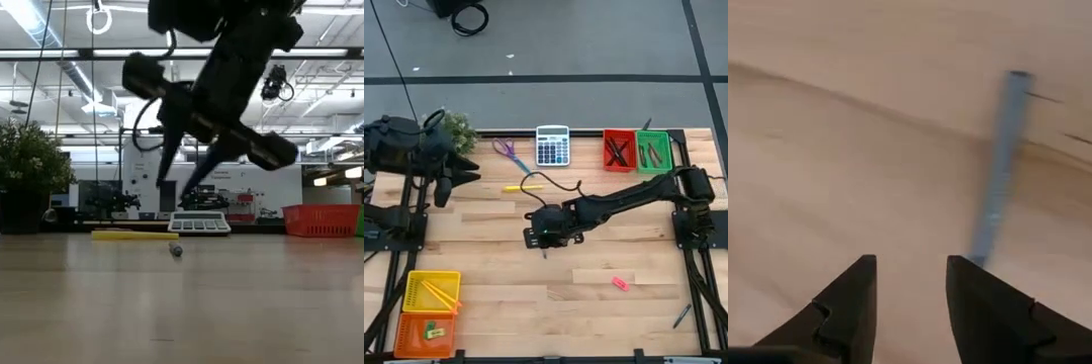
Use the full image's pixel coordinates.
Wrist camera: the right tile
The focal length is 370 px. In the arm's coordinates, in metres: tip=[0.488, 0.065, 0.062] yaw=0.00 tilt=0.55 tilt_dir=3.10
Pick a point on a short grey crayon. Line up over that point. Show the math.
Short grey crayon: pixel (997, 170)
Spot straight below the gripper: (977, 211)
Gap right in the picture ≈ 0.007 m
Gap up in the picture ≈ 0.018 m
Picture right, in the arm's axes = (cos(yaw), sin(yaw)) = (cos(0.00), sin(0.00)) = (1.000, 0.000)
Picture up, in the arm's axes = (-sin(yaw), cos(yaw)) = (0.000, 1.000)
Move = gap right × picture right + gap up × picture up = 0.007 × (1.000, 0.000) + 0.018 × (0.000, 1.000) = (0.007, 0.018) m
New position = tip + move = (0.488, 0.065) + (0.007, 0.018) = (0.495, 0.083) m
Distance to move = √(0.007² + 0.018²) = 0.019 m
Lined up before moving (within 0.02 m)? 0.019 < 0.02, so yes
